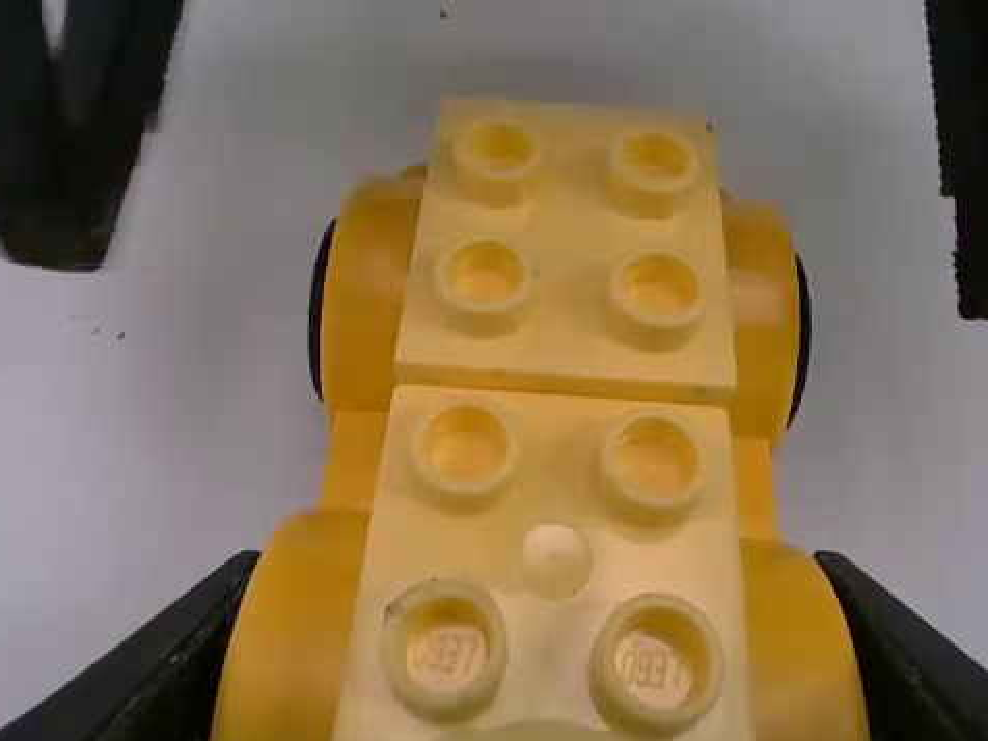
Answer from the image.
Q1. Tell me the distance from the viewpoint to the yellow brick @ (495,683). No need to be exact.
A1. 6 cm

